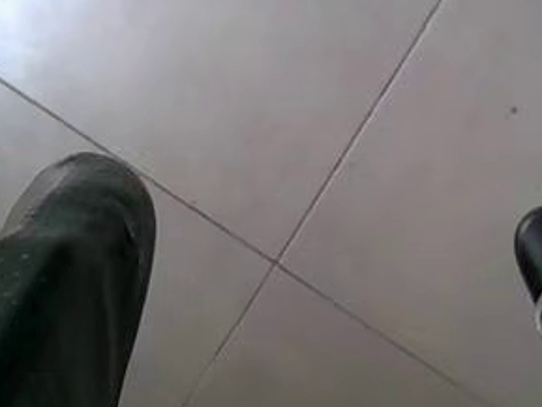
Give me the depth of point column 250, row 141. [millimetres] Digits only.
684

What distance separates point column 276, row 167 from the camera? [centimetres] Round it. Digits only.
68

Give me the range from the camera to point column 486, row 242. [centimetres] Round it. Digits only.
65

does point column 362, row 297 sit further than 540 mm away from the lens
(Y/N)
Y

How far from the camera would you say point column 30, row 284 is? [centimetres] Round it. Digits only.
7

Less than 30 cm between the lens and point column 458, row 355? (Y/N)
N

